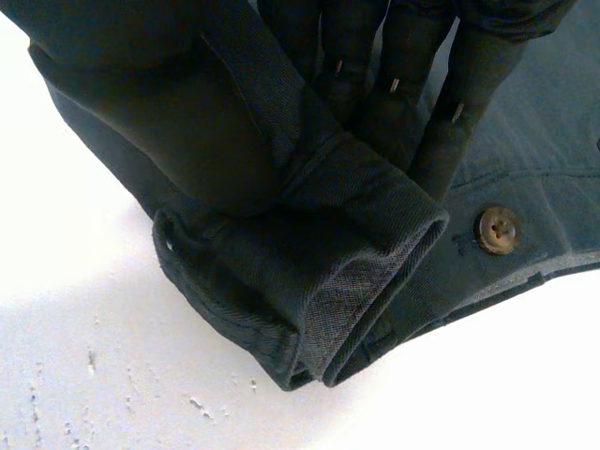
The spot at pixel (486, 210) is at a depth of 149 millimetres.
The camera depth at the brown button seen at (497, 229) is 148 millimetres.
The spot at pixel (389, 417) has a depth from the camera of 111 millimetres.
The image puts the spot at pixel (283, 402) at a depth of 101 millimetres.
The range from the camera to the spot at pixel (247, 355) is 101 millimetres.
